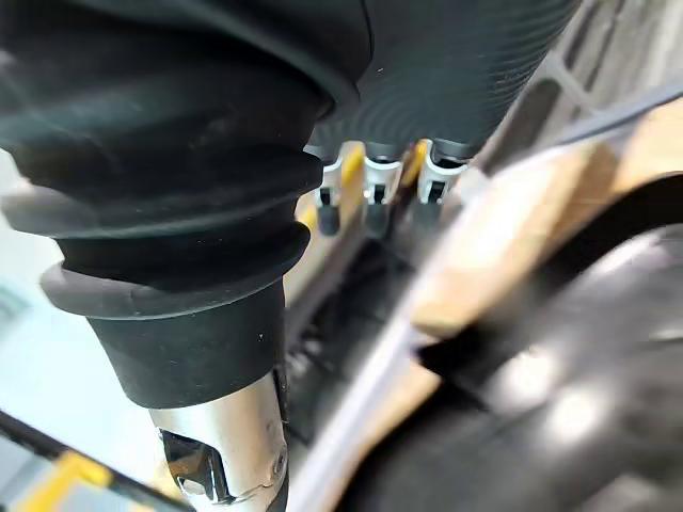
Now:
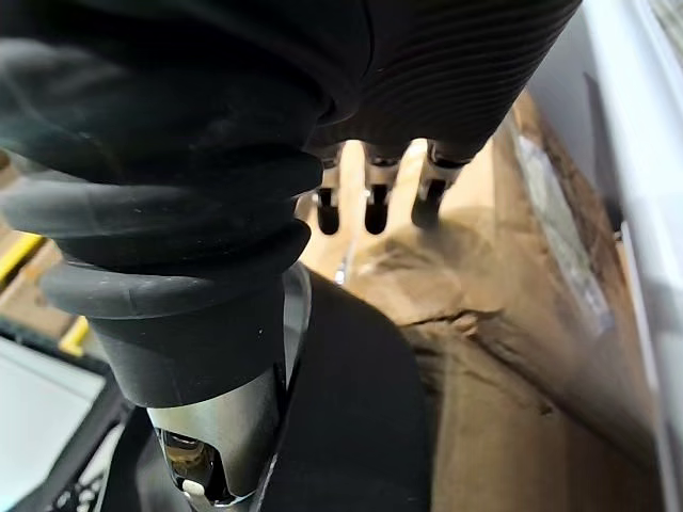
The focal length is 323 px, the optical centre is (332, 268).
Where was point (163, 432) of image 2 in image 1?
on the gripper
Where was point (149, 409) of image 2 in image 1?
on the gripper
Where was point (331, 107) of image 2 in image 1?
on the gripper
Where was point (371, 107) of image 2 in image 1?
on the gripper
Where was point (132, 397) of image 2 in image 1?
on the gripper
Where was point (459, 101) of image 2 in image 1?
on the gripper
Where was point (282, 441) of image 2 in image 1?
moved
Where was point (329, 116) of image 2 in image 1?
on the gripper
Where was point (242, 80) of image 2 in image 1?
on the gripper
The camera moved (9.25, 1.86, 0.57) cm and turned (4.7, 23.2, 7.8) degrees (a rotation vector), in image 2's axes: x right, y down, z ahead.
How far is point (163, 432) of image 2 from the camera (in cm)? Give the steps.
Same point in image 1: it moves with the camera, so can't triangulate
Estimated depth: about 7.3 cm
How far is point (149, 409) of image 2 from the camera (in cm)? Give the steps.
Same point in image 1: it moves with the camera, so can't triangulate
Estimated depth: about 7.0 cm
